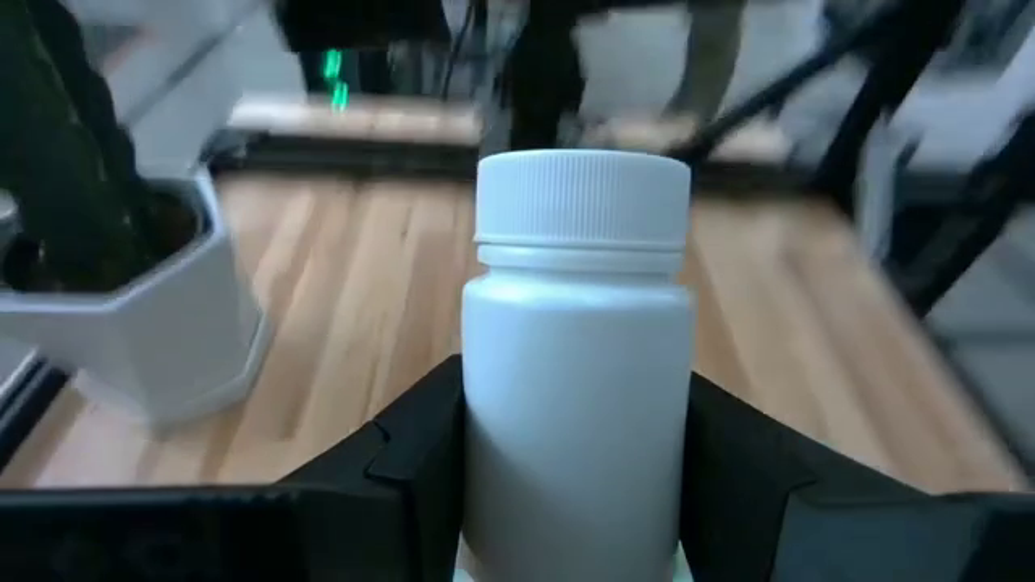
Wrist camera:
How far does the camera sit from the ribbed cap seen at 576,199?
Close to 0.077m.
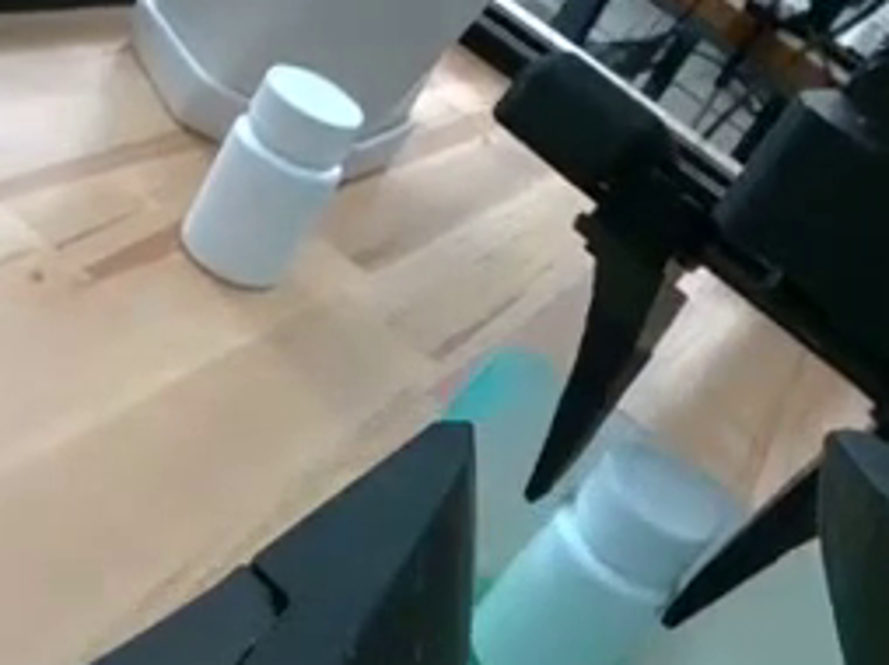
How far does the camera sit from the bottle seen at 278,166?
Close to 0.384m.
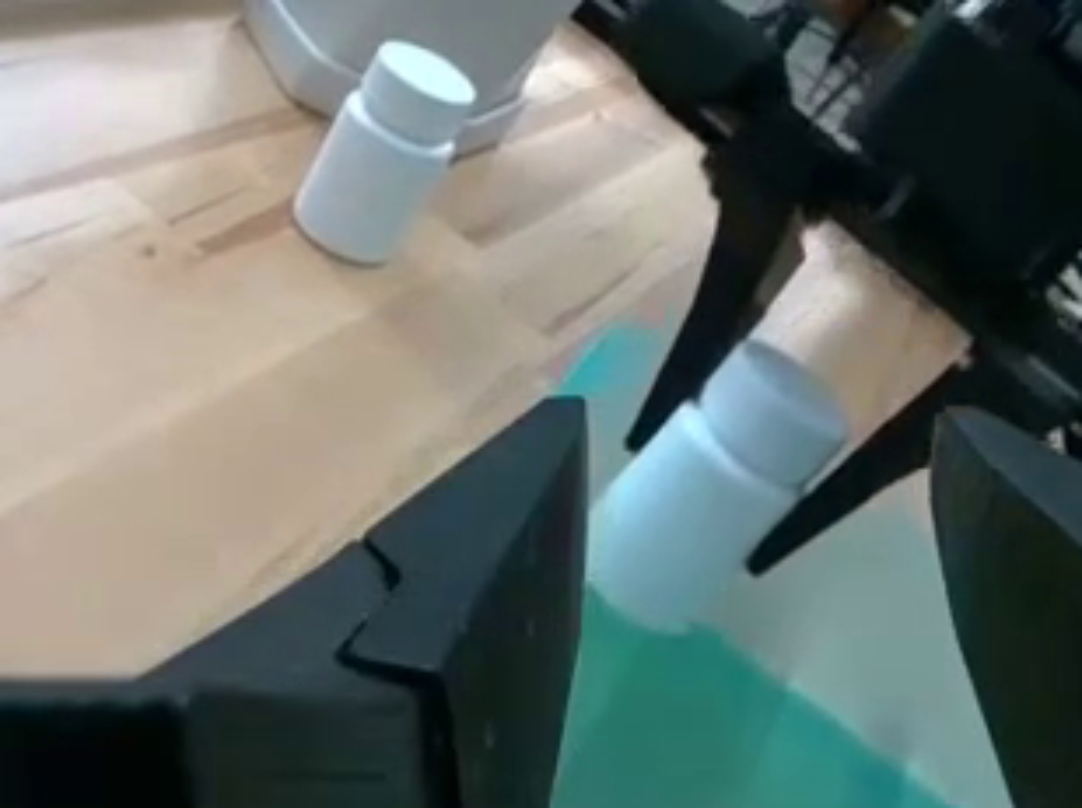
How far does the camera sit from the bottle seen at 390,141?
Close to 0.384m.
